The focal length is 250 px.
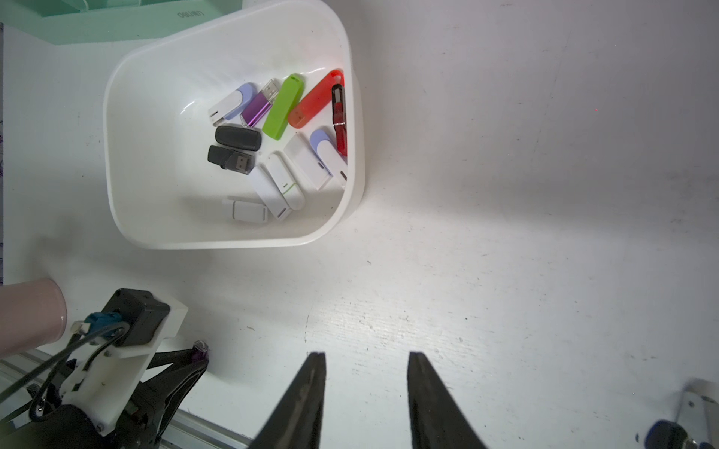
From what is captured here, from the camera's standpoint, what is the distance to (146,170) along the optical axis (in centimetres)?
27.0

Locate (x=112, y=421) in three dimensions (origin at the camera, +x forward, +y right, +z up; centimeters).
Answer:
(18.7, -18.4, -13.7)

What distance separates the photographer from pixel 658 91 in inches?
6.68

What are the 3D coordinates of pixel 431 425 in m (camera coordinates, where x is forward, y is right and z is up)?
(0.067, 0.019, -0.050)

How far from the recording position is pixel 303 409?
0.226 feet

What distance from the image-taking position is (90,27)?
294mm

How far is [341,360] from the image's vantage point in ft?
0.792

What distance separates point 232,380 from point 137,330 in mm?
128

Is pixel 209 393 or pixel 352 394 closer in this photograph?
pixel 352 394

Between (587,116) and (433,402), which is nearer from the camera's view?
(433,402)

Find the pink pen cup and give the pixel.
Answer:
[28, 314]

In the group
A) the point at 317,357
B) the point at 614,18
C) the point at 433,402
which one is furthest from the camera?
the point at 614,18

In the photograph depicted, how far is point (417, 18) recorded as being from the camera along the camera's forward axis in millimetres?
211

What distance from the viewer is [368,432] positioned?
23.6cm

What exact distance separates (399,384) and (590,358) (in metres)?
0.147

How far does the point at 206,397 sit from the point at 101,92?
0.379 m

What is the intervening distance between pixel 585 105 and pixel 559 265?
110 mm

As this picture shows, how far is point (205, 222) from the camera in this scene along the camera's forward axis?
0.281 meters
